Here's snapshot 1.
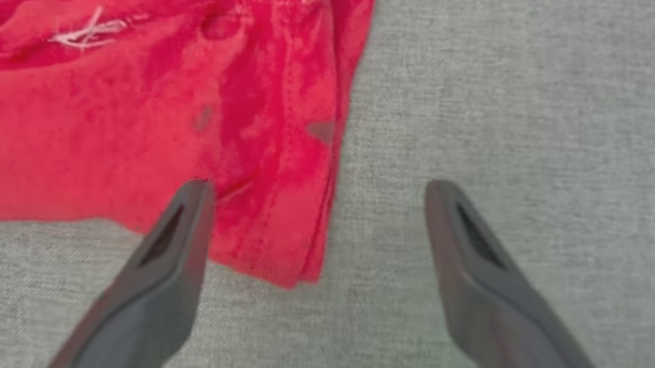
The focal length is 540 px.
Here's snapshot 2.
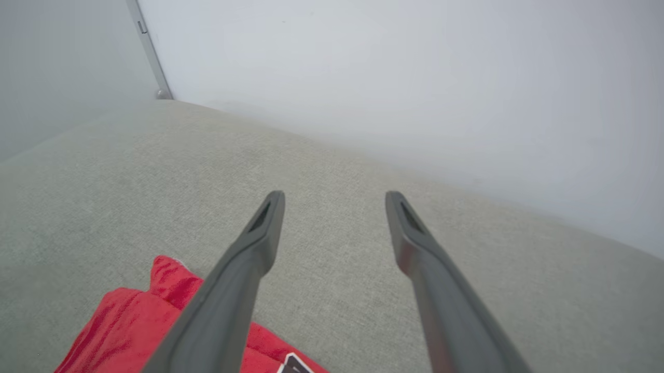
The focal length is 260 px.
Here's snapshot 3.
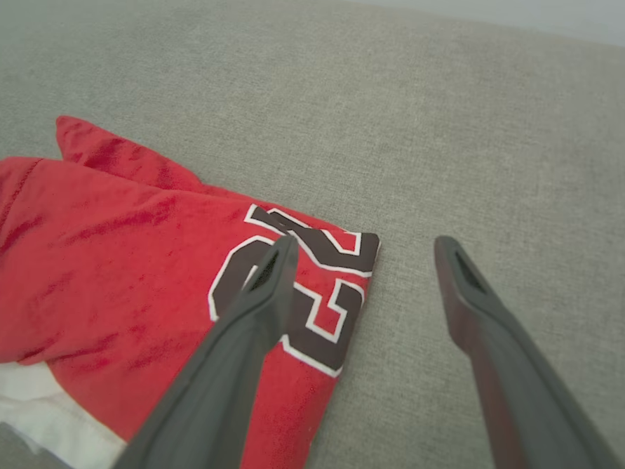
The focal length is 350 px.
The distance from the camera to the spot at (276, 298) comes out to 8.7 cm.
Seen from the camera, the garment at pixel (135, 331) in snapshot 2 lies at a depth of 18.6 cm.
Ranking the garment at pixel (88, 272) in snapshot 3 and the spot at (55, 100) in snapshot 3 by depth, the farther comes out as the spot at (55, 100) in snapshot 3.
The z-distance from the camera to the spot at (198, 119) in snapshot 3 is 28.4 cm.
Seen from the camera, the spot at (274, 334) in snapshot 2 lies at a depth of 21.9 cm.
